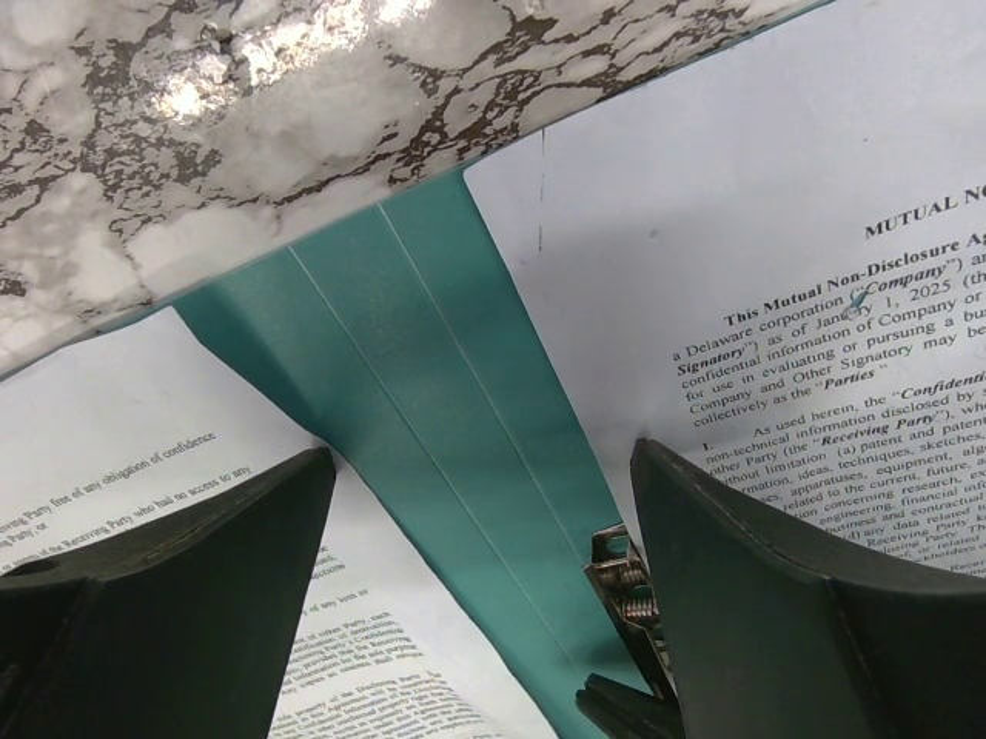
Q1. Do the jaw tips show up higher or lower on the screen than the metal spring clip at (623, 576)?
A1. Higher

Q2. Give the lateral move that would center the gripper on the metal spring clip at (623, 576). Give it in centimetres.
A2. 4.4 cm right

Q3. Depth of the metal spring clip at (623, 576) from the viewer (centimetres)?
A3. About 17.7 cm

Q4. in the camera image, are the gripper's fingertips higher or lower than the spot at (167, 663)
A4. Higher

